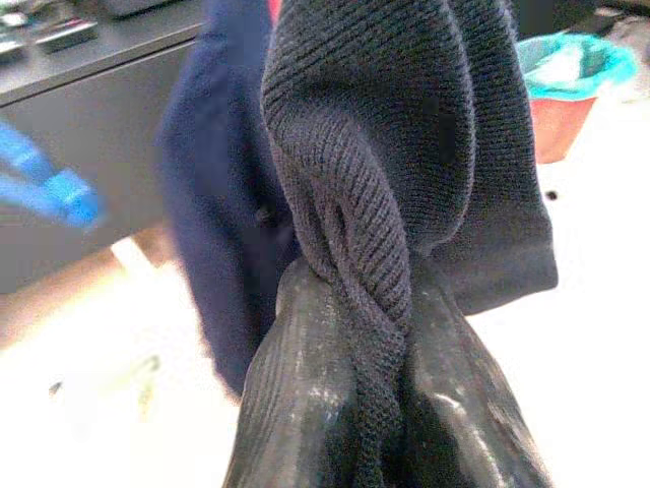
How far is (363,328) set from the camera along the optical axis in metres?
0.061

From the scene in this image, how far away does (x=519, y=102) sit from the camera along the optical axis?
3.18 inches

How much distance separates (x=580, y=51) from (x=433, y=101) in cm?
123.2

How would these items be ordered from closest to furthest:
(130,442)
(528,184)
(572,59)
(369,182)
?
(369,182), (528,184), (130,442), (572,59)

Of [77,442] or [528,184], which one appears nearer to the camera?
[528,184]

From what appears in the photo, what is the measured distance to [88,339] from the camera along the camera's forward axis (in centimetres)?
95.3

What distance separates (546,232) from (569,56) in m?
1.173

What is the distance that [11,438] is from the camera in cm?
82.2

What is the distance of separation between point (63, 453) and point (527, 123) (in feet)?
3.288

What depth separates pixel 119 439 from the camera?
0.796 meters

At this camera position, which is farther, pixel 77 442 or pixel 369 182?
pixel 77 442

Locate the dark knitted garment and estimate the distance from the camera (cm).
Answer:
(405, 131), 7.6 cm

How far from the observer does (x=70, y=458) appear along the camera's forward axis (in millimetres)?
785

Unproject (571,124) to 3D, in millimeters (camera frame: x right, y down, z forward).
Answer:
(605, -296, 1019)

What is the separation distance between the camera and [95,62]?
0.677m

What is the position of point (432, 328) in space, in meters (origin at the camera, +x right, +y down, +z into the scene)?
(0.015, 0.013, 0.061)

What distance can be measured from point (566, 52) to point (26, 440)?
1504 mm

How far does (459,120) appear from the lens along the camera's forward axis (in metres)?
0.073
